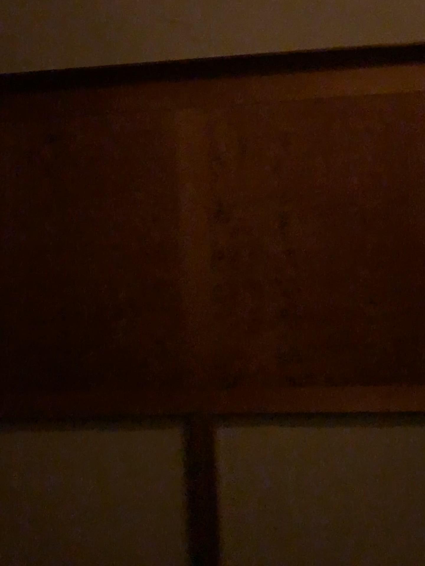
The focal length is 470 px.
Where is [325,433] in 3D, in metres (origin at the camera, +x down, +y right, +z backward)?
(0.61, 0.45, -1.85)

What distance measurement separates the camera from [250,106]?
183cm

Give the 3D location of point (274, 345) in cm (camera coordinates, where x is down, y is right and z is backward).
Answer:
(27, 24, -183)

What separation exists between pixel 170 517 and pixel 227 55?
6.06 feet

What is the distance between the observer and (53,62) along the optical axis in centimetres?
189

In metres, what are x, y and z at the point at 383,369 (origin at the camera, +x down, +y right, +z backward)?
(0.36, 0.66, -1.81)

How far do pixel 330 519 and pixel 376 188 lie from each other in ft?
4.29

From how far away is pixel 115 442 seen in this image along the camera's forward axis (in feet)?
6.21

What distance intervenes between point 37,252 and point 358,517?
164 cm

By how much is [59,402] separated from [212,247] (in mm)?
867

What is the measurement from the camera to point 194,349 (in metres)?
1.85

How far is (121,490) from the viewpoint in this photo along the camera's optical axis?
1.89 m

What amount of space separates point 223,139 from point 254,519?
1503 millimetres

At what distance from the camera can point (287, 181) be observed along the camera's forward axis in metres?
1.83

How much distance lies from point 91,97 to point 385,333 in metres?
1.48

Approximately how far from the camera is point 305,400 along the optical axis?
1.82 meters

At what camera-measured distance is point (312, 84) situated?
1815mm

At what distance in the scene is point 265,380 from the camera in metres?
1.83
